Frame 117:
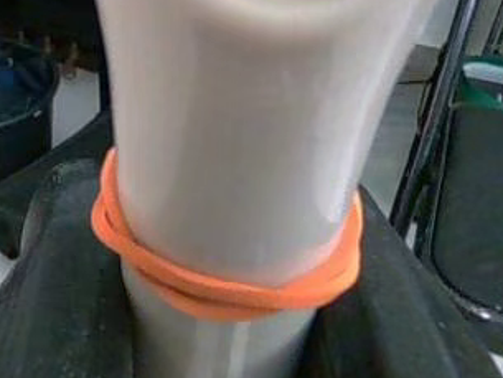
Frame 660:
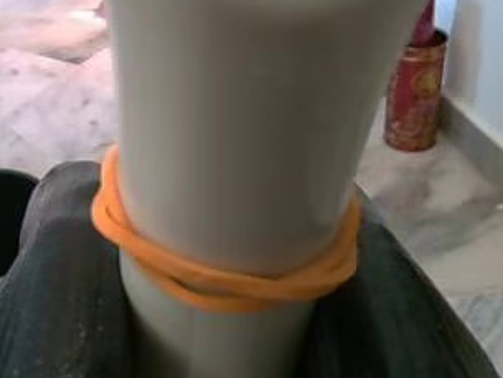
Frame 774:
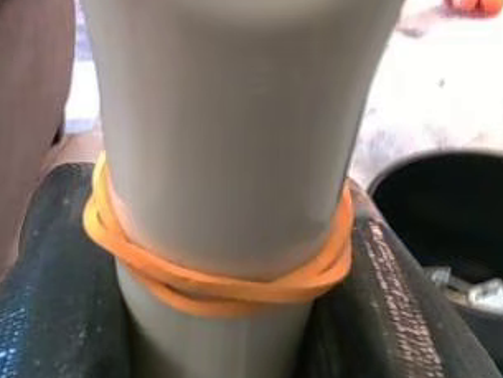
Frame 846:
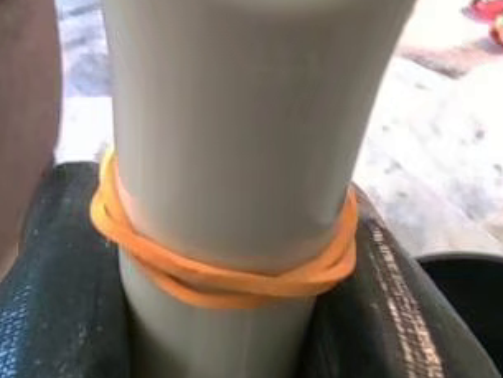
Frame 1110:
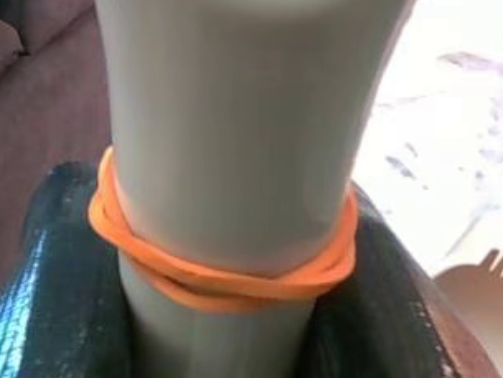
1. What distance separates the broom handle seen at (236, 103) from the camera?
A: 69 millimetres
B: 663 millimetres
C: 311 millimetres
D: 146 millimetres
A: 69 millimetres
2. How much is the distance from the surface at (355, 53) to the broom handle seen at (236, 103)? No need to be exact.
13 millimetres
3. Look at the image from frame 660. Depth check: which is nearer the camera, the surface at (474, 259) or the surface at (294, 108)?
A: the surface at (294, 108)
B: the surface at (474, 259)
A: the surface at (294, 108)
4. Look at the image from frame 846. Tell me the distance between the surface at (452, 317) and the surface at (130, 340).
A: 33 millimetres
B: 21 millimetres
A: 33 millimetres
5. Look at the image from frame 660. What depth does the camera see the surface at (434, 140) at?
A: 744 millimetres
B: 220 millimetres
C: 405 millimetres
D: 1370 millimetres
D: 1370 millimetres
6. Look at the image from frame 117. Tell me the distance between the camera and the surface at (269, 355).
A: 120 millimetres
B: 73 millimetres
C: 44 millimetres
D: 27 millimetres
B: 73 millimetres
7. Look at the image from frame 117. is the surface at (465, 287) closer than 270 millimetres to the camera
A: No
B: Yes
A: No
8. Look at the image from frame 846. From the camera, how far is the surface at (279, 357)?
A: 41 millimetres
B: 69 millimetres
B: 69 millimetres
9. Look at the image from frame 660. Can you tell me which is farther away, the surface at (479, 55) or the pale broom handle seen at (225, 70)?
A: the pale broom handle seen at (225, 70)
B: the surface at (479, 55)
B: the surface at (479, 55)
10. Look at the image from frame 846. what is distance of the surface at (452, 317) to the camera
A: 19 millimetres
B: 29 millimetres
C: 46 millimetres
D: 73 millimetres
D: 73 millimetres
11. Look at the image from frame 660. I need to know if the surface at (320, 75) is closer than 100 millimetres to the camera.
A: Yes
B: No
A: Yes
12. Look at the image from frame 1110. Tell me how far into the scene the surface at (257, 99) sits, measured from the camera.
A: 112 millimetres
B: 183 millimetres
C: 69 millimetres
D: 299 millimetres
C: 69 millimetres
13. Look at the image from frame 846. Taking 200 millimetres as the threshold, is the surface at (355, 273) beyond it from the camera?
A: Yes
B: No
B: No
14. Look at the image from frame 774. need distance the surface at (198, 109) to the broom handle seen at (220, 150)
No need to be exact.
4 millimetres
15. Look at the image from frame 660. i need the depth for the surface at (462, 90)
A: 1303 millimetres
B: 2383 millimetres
A: 1303 millimetres
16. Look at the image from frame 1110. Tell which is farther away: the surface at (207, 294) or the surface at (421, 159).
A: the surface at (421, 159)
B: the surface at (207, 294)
A: the surface at (421, 159)
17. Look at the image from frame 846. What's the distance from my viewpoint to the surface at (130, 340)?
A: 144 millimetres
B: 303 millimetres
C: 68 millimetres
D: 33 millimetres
C: 68 millimetres
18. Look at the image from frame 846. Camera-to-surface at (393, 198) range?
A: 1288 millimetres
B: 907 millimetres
A: 1288 millimetres
